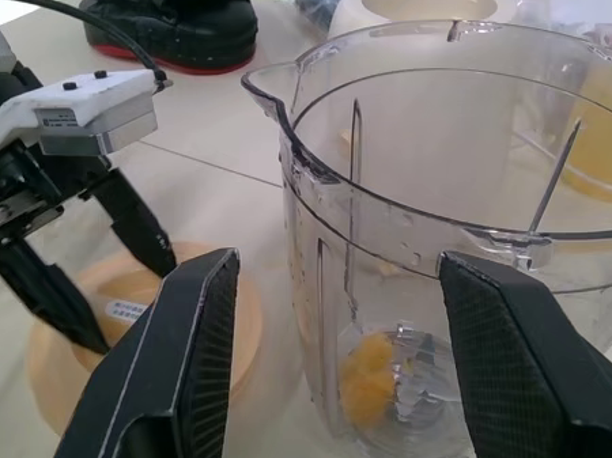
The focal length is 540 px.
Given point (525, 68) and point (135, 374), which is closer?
point (135, 374)

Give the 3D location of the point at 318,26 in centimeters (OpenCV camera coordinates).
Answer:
(1.6, -23.5, 62.3)

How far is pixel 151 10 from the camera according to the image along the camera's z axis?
56.2 cm

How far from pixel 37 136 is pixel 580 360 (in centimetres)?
20.8

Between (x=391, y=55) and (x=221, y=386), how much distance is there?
6.63 inches

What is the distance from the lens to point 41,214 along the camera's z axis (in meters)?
0.236

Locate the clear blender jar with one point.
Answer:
[476,248]

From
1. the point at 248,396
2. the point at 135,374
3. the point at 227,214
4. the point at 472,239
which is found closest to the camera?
the point at 135,374

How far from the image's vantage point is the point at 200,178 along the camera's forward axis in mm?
427

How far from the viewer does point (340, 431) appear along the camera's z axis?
0.261 m

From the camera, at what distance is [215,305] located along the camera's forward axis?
0.079 metres

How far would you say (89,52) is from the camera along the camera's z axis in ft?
2.048

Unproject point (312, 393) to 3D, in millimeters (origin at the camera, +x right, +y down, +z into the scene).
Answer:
(4, 84, 272)

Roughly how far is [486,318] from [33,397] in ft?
0.872

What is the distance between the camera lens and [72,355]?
0.265 meters

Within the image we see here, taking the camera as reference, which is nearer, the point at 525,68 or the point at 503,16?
the point at 525,68

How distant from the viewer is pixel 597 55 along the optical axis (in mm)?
194

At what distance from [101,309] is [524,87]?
0.759 ft
